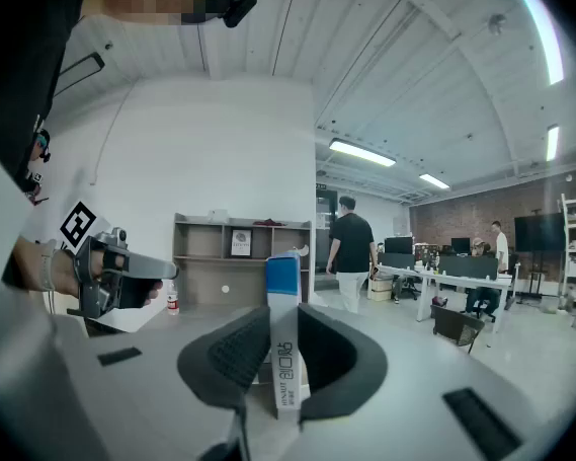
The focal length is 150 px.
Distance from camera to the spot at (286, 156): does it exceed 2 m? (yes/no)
No.

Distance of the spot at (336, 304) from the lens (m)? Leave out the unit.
2.653

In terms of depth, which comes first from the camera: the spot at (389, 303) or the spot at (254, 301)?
spot at (254, 301)

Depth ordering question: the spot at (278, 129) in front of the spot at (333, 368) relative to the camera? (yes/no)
No.

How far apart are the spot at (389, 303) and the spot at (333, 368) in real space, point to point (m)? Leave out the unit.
3.402

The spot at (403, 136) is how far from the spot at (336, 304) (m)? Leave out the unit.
3.174

